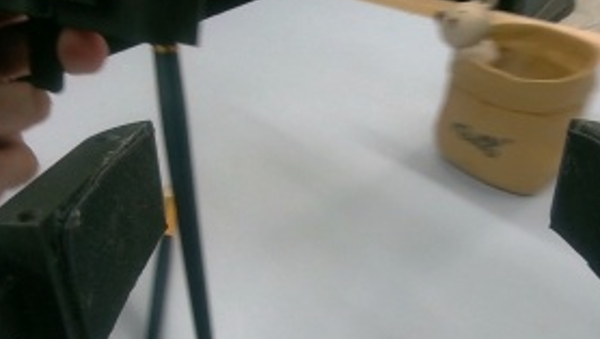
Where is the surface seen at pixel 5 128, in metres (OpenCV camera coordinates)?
(-0.110, -0.016, 0.181)

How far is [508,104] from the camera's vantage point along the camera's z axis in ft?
0.777

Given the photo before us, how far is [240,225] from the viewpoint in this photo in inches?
11.21

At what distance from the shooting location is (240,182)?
12.48 inches

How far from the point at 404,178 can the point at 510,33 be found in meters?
0.109

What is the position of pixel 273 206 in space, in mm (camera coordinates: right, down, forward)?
(-16, 23, 294)

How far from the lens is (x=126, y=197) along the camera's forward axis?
0.084 m

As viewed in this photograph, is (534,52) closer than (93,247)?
No

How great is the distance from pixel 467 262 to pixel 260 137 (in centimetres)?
18.1

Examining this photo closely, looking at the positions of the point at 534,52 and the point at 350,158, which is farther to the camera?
the point at 350,158

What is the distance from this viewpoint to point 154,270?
26.5cm

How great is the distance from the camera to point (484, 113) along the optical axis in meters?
0.251

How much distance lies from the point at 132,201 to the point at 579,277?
219 millimetres

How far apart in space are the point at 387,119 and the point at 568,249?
158mm

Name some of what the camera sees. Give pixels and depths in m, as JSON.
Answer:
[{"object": "held pencil", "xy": [182, 180], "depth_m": 0.142}]

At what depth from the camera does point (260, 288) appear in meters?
0.246

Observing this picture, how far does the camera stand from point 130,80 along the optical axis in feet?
1.513
